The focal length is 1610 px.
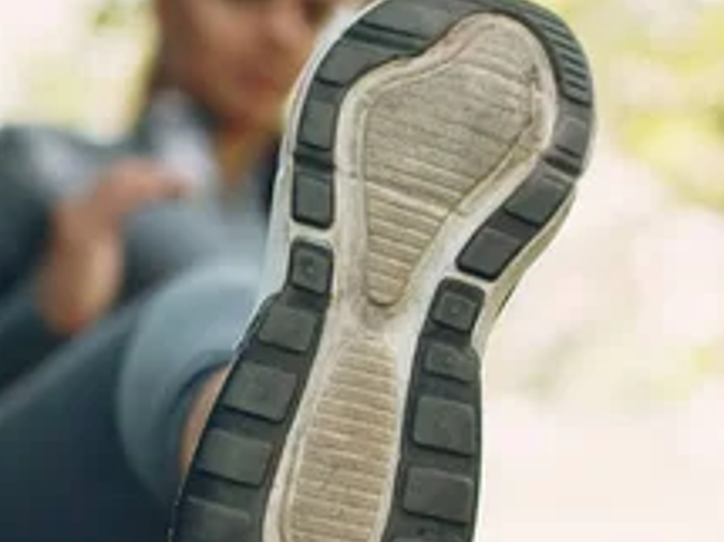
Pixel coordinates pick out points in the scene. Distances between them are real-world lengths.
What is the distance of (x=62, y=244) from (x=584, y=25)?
161 inches

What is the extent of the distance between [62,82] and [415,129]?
8.68 meters

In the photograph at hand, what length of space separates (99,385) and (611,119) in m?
4.22

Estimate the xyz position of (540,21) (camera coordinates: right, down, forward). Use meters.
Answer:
(0.15, -0.21, 1.40)

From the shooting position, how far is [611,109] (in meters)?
5.40

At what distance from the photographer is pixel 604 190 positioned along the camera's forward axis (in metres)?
6.89

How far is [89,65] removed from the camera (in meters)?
7.82

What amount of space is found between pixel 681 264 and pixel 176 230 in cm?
457

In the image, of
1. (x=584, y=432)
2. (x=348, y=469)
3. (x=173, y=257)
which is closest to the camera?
(x=348, y=469)

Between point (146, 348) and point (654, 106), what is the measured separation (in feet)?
13.6

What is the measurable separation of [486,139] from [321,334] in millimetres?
248

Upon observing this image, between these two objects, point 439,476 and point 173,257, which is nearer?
point 439,476

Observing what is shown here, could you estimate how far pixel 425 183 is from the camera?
1.33 m

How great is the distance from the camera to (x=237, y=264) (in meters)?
1.50

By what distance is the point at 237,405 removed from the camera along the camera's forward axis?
1157mm

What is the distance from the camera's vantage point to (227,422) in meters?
1.15

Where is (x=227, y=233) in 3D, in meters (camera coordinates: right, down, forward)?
(-0.18, -0.05, 2.08)

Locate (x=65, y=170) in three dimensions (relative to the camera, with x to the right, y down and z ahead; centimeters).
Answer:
(-35, -12, 187)

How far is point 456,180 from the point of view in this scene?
1346 millimetres

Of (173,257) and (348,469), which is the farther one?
(173,257)

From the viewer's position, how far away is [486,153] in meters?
1.36

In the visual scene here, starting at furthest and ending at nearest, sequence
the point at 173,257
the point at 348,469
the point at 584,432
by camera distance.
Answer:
the point at 584,432 > the point at 173,257 > the point at 348,469
